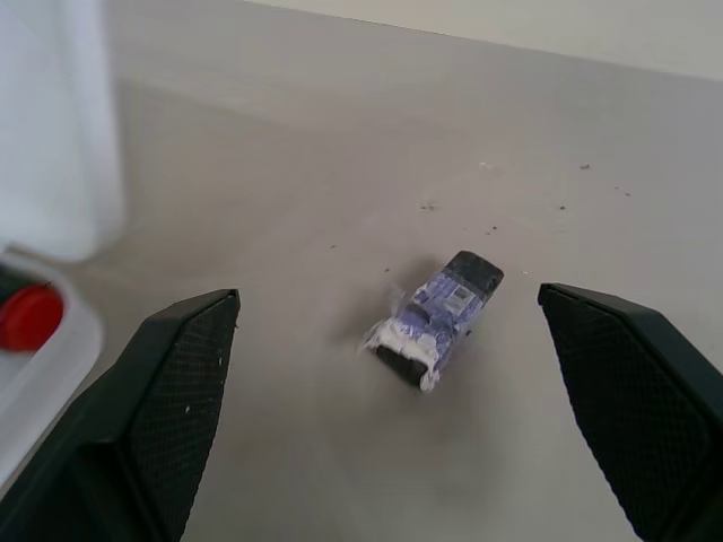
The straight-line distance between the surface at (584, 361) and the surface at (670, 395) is 22 mm.
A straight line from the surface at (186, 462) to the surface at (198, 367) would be 15 mm long.
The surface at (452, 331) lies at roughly 135 mm from the camera.
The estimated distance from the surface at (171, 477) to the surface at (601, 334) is 75 mm.
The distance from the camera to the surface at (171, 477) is 66 mm.
